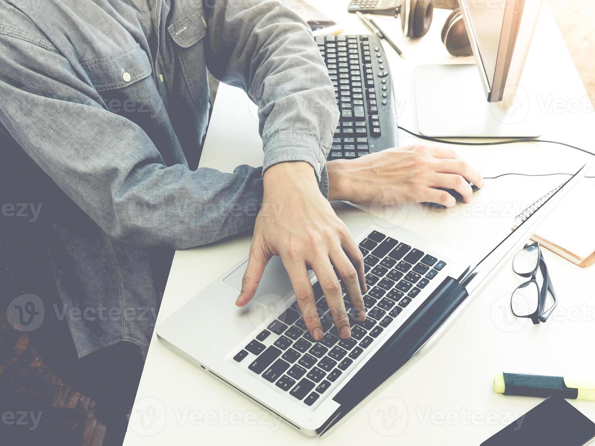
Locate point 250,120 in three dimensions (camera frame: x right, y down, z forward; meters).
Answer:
(-0.09, -0.20, 0.94)

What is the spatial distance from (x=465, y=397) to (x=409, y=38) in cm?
86

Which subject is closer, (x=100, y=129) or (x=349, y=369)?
(x=349, y=369)

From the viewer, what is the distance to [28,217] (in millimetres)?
674

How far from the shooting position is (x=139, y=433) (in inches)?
20.8

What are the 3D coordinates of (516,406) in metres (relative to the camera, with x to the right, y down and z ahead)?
(0.24, 0.20, 0.54)

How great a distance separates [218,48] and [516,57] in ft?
1.78

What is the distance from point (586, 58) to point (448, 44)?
1.91 ft

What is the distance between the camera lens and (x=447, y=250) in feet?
2.16

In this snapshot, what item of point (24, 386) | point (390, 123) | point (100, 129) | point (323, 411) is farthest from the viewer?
point (24, 386)

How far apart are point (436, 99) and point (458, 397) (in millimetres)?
593

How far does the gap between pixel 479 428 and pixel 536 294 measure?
21 centimetres

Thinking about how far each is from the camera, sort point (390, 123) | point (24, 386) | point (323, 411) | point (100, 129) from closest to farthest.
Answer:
point (323, 411), point (100, 129), point (390, 123), point (24, 386)

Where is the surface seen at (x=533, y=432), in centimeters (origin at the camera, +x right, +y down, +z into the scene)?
(25, 22, 51)

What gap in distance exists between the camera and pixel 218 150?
871 mm

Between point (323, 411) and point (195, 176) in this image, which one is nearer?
point (323, 411)

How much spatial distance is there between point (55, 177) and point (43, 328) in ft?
0.84

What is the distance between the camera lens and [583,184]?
0.78m

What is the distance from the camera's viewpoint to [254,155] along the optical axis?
858 millimetres

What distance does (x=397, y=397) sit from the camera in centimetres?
55

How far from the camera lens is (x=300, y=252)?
2.00 feet

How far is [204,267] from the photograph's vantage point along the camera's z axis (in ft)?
2.24

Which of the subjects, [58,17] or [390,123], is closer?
[58,17]
